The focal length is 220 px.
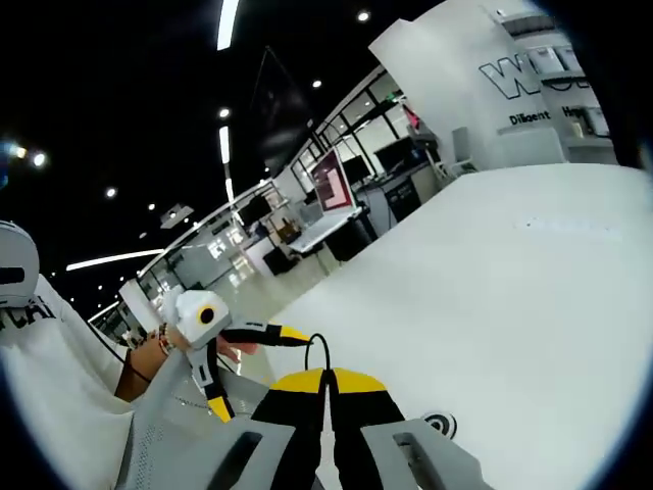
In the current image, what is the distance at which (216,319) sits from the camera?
0.838 feet

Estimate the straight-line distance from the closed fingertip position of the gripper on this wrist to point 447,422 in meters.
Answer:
0.142

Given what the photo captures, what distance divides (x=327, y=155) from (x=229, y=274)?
4785 millimetres

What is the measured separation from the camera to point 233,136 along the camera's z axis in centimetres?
283.5

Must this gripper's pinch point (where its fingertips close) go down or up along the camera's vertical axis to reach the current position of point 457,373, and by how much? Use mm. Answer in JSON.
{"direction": "down", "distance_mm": 69}

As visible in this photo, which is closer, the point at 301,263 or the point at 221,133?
the point at 221,133

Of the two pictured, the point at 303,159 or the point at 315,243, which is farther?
the point at 303,159

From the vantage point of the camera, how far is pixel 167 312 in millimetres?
218

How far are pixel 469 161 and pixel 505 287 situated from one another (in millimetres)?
1930

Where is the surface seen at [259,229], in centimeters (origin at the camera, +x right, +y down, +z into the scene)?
(-124.4, -59.7, 373.7)

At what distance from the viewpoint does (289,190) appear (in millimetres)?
5237

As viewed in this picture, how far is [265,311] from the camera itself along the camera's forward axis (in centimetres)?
259.4

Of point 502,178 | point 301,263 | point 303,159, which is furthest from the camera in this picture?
point 303,159

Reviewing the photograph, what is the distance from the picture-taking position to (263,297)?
307.4 cm

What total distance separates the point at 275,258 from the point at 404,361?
11.620 ft

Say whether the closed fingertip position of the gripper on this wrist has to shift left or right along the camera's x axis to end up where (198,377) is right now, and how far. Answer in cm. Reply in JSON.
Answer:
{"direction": "left", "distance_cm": 16.9}

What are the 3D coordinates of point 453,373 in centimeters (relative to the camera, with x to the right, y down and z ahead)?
(14.9, 13.2, 20.1)

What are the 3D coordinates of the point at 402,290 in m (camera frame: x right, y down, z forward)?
(0.146, 0.056, 0.407)

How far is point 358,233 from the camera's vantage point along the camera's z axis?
2.276 m

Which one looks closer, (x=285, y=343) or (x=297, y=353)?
(x=285, y=343)

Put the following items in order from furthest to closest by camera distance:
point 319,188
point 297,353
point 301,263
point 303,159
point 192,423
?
1. point 303,159
2. point 301,263
3. point 319,188
4. point 297,353
5. point 192,423

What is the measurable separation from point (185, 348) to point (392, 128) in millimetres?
3864

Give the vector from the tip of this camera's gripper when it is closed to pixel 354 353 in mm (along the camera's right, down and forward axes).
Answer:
(38, 86, 200)

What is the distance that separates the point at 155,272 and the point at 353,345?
19.339 ft

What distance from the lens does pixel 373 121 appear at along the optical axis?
3195 millimetres

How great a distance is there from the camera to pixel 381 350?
302mm

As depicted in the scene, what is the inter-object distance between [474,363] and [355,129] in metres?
4.342
